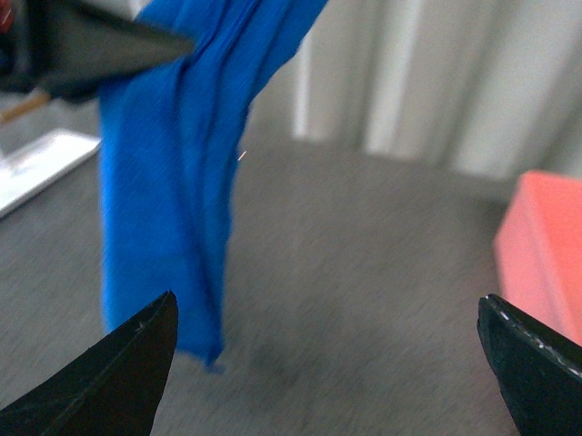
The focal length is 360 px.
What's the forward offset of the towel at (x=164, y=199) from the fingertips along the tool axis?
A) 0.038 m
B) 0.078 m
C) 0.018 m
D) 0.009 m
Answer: B
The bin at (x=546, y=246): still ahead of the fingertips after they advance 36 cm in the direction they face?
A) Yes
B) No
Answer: B
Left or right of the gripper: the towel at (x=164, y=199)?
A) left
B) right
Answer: A
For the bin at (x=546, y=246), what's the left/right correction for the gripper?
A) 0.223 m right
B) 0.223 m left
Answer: A
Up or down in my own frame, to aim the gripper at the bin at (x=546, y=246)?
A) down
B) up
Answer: A
